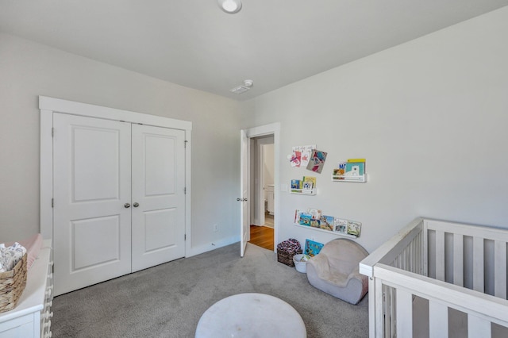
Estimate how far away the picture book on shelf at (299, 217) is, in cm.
310.3
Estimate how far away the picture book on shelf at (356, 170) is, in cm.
251.6
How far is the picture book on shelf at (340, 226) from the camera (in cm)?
264.8
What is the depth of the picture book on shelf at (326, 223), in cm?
277.1
